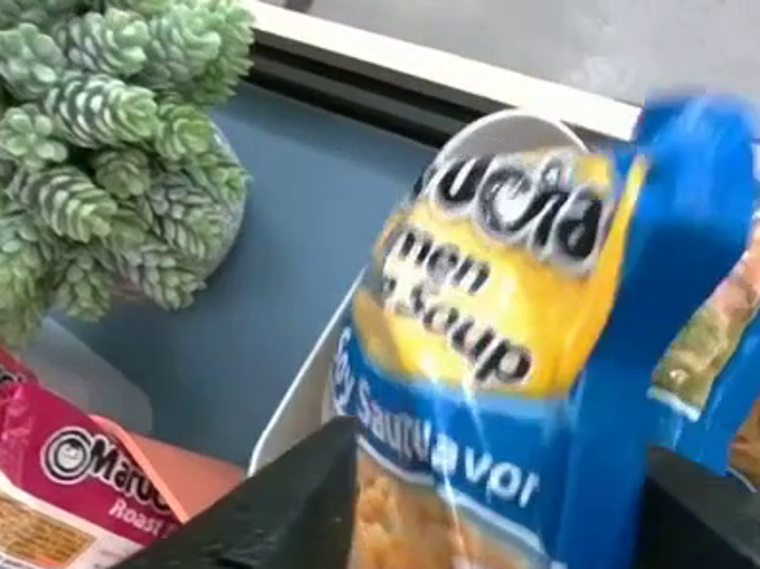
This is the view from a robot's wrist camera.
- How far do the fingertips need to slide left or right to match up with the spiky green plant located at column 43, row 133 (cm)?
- 12.0 centimeters left, approximately.
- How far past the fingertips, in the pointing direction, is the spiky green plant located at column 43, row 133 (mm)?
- Looks like 91 millimeters.
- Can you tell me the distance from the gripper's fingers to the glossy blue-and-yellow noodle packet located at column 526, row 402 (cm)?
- 2.9 centimeters in a straight line.
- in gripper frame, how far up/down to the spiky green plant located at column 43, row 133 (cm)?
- Shift 5.0 centimeters up.
